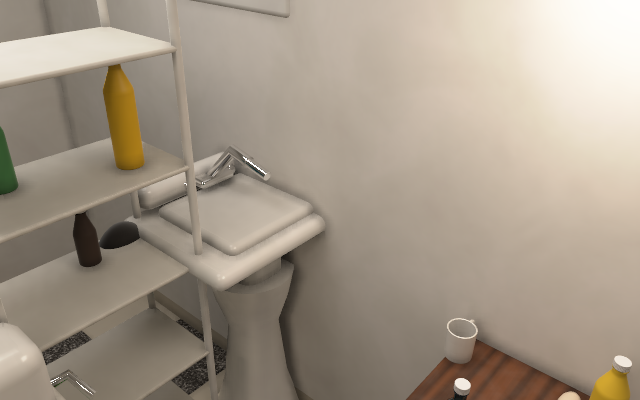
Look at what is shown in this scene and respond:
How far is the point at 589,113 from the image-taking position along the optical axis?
109.9 centimetres

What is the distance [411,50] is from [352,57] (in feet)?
0.59

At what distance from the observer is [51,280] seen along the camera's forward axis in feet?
4.81

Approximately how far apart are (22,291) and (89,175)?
368 millimetres

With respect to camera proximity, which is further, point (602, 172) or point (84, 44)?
point (84, 44)

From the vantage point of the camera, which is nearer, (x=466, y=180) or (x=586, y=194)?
(x=586, y=194)

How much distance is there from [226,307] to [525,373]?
950 millimetres

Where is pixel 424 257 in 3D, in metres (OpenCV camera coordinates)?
(0.287, 0.158, 1.516)

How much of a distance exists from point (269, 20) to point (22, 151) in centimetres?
161.8

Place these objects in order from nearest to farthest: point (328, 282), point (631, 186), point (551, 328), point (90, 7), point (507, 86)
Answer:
point (631, 186) → point (507, 86) → point (551, 328) → point (328, 282) → point (90, 7)

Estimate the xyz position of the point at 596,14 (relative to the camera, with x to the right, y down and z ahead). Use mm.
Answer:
(515, -345, 1029)

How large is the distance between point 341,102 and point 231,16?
46.8 cm

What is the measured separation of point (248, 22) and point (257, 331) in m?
1.02

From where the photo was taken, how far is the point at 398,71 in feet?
4.45

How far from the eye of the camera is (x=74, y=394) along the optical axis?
60.97 inches

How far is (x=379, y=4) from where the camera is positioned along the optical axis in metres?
1.32

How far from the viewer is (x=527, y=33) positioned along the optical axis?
1.12m

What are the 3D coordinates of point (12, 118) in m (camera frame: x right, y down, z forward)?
(-1.388, -0.368, 2.495)

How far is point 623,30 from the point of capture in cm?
100.9

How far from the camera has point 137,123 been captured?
134.2cm

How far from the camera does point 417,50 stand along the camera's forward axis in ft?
4.27

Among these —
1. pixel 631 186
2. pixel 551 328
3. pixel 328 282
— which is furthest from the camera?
pixel 328 282

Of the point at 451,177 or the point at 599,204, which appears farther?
the point at 451,177
